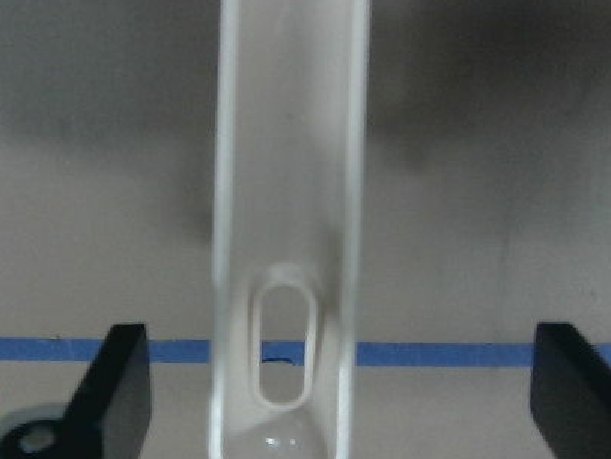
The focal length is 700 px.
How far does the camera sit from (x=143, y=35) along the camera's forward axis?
0.692ft

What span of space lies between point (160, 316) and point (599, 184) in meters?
0.153

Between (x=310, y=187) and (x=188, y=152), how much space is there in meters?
0.042

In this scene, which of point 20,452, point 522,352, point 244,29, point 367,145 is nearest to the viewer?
point 20,452

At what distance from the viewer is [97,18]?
8.24 inches

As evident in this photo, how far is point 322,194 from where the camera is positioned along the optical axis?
216 millimetres

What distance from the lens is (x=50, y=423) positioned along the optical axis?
0.338 feet

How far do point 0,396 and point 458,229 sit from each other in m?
0.175

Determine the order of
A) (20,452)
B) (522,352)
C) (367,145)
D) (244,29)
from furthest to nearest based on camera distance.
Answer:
(522,352), (367,145), (244,29), (20,452)

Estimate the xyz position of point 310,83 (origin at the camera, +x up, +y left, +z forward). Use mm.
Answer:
(43, -2, 205)

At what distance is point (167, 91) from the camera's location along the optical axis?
0.711 feet

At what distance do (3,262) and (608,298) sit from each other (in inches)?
8.12

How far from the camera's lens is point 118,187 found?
227 millimetres

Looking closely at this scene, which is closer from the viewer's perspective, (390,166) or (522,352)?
(390,166)

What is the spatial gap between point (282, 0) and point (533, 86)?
3.26 inches

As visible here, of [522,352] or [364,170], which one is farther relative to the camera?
[522,352]

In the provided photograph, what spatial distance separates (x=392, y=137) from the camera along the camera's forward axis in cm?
22.2

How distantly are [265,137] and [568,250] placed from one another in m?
0.108

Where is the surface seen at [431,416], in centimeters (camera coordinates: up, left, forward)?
(-6.7, -4.5, 25.4)

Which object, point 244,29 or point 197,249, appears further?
point 197,249

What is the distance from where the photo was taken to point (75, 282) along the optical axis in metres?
0.238

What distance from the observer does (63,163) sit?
0.736ft

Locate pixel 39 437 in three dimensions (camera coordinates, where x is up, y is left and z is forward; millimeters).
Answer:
(-30, 38, 101)
